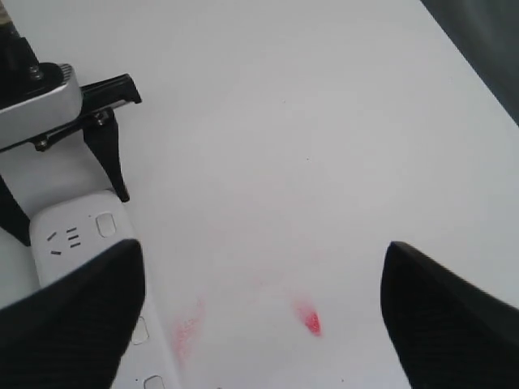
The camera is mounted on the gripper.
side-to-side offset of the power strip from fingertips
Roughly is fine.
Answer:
left 14 centimeters
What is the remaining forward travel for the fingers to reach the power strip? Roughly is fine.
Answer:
18 centimeters
